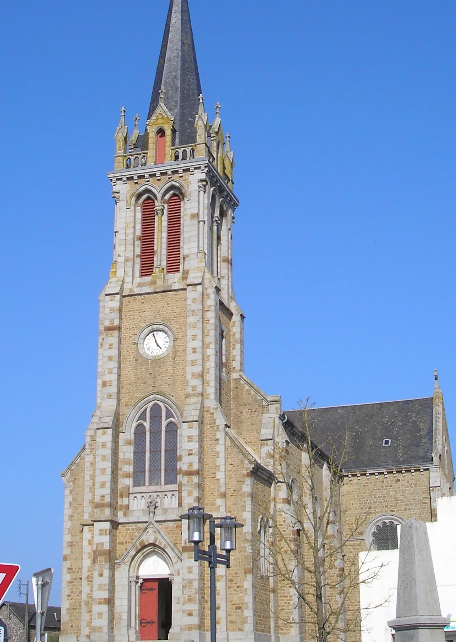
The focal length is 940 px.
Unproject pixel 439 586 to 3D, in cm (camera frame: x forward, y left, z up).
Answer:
(3148, -702, -879)

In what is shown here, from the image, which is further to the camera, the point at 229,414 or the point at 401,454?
the point at 401,454

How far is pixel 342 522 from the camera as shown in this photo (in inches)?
1797

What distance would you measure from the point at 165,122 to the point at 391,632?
22578 millimetres

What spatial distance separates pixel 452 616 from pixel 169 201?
1961cm

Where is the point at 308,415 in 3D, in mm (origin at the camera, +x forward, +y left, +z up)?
(50552, -4301, -5047)

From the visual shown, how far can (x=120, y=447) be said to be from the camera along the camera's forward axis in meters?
35.9

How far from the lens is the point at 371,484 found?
151ft

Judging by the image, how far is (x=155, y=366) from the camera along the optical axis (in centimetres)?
3687

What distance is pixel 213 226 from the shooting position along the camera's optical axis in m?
40.3

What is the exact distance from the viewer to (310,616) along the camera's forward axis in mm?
38486

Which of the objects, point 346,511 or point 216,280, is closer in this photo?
point 216,280

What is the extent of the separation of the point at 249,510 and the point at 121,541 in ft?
16.5

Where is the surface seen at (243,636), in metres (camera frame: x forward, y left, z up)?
(32.37, -0.54, -10.83)

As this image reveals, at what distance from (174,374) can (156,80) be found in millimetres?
15168

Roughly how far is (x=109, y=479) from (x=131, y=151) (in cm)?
1447

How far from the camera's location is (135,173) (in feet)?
131

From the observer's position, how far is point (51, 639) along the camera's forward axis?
6127cm

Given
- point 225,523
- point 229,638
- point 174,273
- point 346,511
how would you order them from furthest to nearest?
point 346,511, point 174,273, point 229,638, point 225,523

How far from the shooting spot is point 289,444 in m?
38.8

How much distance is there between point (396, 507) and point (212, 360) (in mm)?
14493

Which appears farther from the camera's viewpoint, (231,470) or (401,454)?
(401,454)

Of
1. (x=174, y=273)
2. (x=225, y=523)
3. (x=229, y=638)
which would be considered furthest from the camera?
(x=174, y=273)
